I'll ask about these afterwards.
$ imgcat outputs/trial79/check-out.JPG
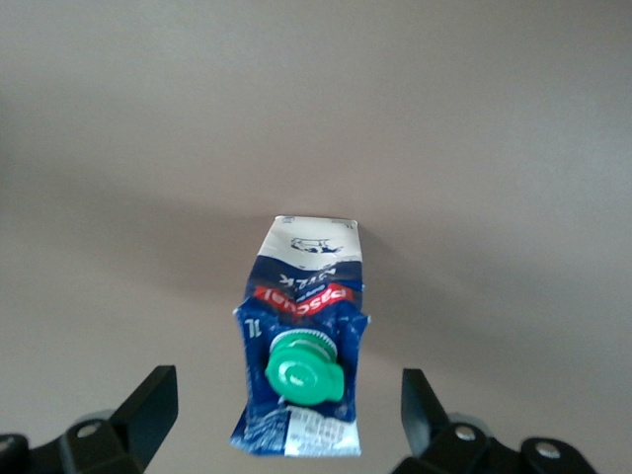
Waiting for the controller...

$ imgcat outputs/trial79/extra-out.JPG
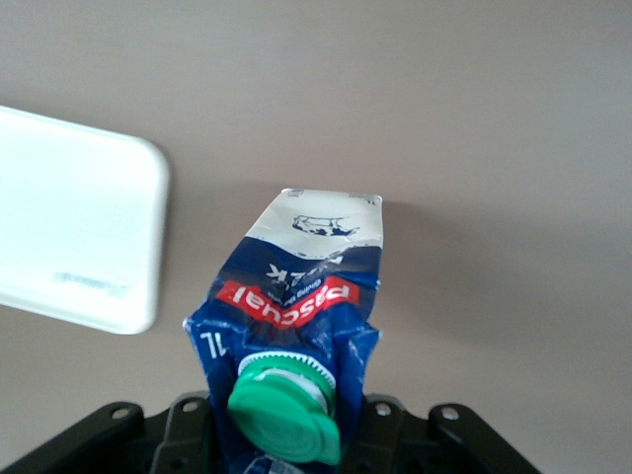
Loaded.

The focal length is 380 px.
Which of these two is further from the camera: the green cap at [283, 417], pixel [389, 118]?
pixel [389, 118]

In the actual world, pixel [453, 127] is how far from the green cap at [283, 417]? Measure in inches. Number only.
11.8

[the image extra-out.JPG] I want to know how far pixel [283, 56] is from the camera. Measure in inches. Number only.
13.1

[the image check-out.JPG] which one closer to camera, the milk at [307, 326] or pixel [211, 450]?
milk at [307, 326]

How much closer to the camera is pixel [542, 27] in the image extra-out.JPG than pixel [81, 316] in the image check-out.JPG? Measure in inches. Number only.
3.1

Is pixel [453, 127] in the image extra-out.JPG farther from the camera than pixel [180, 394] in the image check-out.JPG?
no

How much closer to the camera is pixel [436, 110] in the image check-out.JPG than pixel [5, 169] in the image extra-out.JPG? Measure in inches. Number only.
2.6

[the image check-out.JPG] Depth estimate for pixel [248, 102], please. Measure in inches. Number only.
12.6

